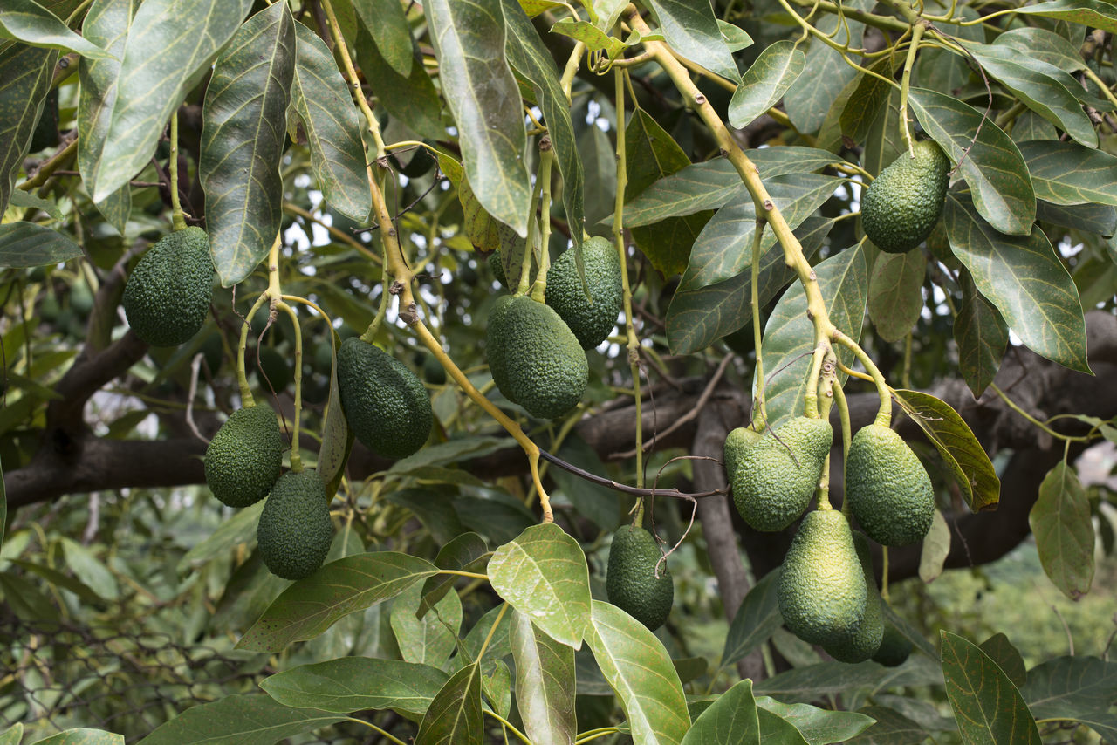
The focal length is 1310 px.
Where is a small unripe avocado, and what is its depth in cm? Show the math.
Pixel: (822, 581)
Opposite edges: (821, 644), (824, 509)
Span in pixels = √((824 − 821)² + (644 − 509)²) = 135 px
Real span ≈ 9.3 cm
Distance = focal length × real span ÷ span in pixels = 1310 × 9.3 ÷ 135 = 90.2 cm
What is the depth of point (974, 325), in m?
1.235
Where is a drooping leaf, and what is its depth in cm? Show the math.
Pixel: (545, 581)
Opposite edges: (517, 536), (581, 645)
Span in pixels = √((581 − 517)² + (645 − 536)²) = 126 px
Real span ≈ 8.6 cm
Distance = focal length × real span ÷ span in pixels = 1310 × 8.6 ÷ 126 = 89.4 cm
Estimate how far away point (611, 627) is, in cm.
95.1
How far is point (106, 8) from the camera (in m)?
0.925
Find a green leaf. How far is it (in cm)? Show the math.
Pixel: (330, 126)
Opposite edges: (300, 23), (356, 220)
Span in pixels = √((356 − 300)² + (220 − 23)²) = 205 px
Real span ≈ 16.0 cm
Distance = focal length × real span ÷ span in pixels = 1310 × 16.0 ÷ 205 = 102.2 cm
